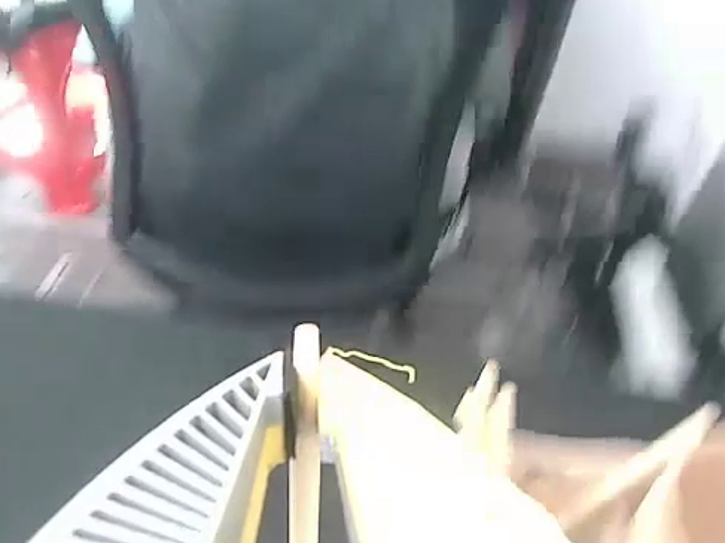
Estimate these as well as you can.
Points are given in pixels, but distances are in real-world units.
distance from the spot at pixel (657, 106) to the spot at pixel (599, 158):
0.25 m
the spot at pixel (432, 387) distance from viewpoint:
0.49 m
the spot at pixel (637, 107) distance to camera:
1.48 m
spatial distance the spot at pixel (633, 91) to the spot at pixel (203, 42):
1.15 m
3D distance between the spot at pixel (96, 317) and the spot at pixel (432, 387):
0.25 m
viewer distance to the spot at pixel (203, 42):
0.61 m
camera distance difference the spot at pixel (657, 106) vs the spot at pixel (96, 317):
0.92 m
